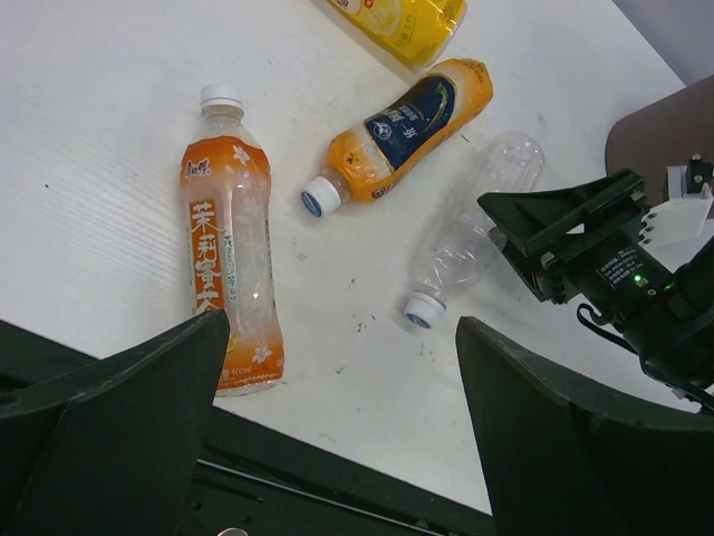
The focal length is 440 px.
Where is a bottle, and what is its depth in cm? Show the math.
Location: (224, 166)
Edges: (215, 84), (246, 391)
Size in the image = √((246 − 215)² + (391 − 84)²) = 309 px
Real size ≈ 21.7 cm
Distance = focal length × real size / size in the image = 440 × 21.7 / 309 = 30.9 cm
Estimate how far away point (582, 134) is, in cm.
55.8
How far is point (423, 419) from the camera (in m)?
0.416
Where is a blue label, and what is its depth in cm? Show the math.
Location: (403, 127)
Edges: (402, 97), (430, 137)
Size in the image = √((430 − 402)² + (137 − 97)²) = 49 px
Real size ≈ 4.4 cm
Distance = focal length × real size / size in the image = 440 × 4.4 / 49 = 39.5 cm
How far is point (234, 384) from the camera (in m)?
0.286
